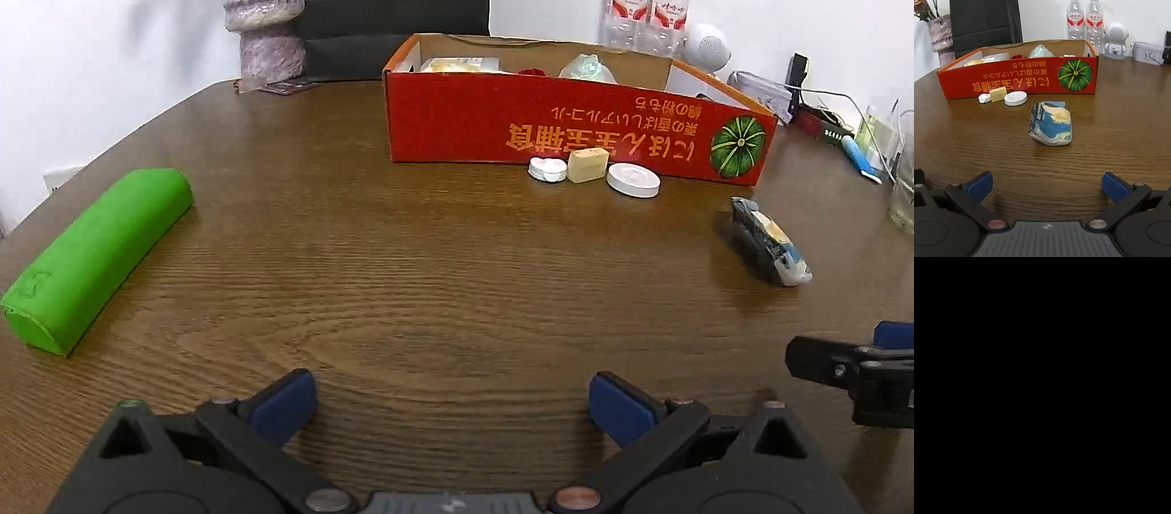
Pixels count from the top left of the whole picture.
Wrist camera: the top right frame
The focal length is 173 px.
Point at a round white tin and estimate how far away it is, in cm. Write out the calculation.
Position in the image: (1015, 98)
Endpoints: (1004, 100), (1027, 96)
Size in the image = sqrt((1027 - 1004)^2 + (100 - 96)^2) = 23 px
Actual size: about 4.0 cm
Depth = focal length * actual size / size in the image = 173 * 4.0 / 23 = 30.1 cm
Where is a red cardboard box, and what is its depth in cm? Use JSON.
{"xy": [1024, 77], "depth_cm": 29.2}
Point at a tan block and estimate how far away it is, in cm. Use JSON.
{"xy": [998, 93], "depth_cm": 29.9}
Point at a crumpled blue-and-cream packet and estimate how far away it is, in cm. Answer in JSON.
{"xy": [1051, 124], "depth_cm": 20.8}
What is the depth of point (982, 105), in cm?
29.9
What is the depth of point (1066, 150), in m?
0.20
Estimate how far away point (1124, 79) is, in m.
0.37
